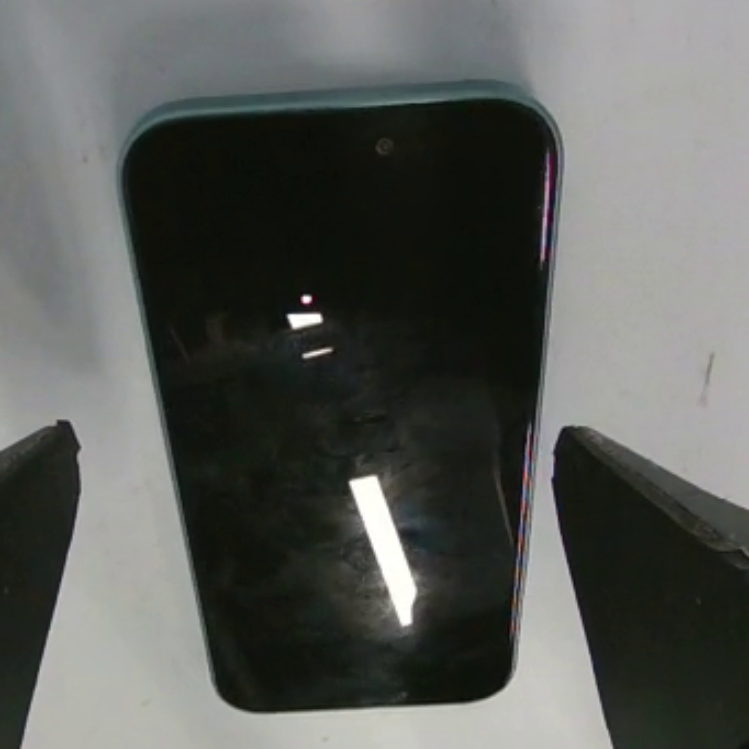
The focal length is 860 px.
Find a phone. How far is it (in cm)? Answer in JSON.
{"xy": [343, 247], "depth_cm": 14.8}
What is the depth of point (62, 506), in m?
0.142
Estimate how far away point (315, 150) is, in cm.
13.9
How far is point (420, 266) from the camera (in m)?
0.149
